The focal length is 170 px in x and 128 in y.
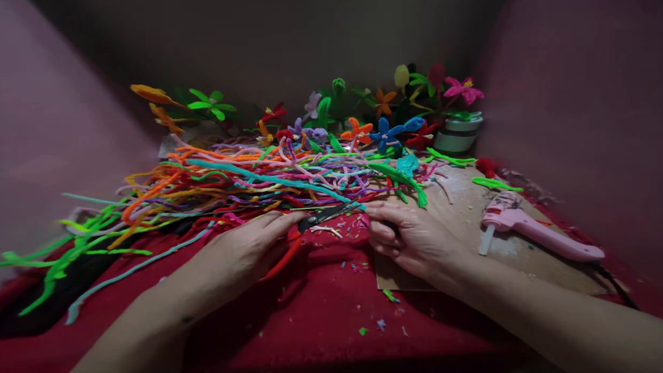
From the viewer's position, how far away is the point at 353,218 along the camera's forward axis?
27.3 centimetres

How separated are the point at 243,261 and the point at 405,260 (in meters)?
0.149

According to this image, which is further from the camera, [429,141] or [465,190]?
[429,141]

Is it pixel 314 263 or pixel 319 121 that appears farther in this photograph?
pixel 319 121

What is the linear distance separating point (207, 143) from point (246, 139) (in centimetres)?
9.2

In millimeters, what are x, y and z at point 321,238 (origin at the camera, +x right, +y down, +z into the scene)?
(-15, 104, 253)

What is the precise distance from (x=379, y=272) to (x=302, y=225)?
0.120 metres

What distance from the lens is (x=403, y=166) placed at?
0.307 m

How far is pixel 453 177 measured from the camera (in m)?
0.318

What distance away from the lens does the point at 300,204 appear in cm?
29.2

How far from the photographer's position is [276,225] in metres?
0.176

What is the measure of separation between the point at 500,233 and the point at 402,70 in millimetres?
411

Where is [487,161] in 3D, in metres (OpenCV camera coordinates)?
(0.311, -0.067, 0.316)

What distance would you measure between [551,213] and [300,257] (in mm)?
380

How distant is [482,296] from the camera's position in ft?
0.423

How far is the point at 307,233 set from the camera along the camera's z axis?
0.262m

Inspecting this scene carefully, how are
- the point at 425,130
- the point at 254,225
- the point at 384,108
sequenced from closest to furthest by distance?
1. the point at 254,225
2. the point at 425,130
3. the point at 384,108

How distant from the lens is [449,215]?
0.250 metres

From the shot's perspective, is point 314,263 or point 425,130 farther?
point 425,130

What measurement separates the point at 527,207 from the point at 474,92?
289 mm

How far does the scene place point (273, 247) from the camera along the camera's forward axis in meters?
0.172

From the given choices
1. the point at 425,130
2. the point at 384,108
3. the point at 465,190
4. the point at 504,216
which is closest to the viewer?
the point at 504,216

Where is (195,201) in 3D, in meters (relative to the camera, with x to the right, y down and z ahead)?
(-0.236, 0.036, 0.312)
